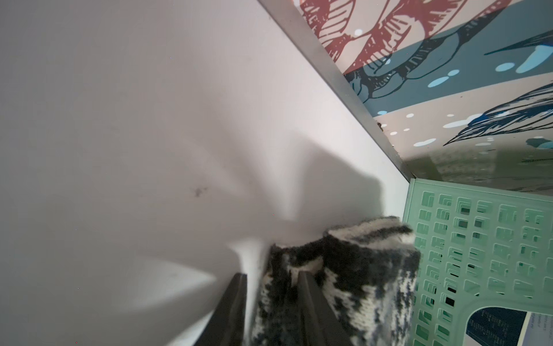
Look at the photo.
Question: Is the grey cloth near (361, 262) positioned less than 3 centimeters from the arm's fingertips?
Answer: nope

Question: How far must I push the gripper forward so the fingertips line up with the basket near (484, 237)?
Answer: 13.3 centimeters

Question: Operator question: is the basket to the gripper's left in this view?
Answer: nope

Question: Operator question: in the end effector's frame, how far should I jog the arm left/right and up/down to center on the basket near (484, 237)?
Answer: right 28.7 centimeters, then down 10.8 centimeters

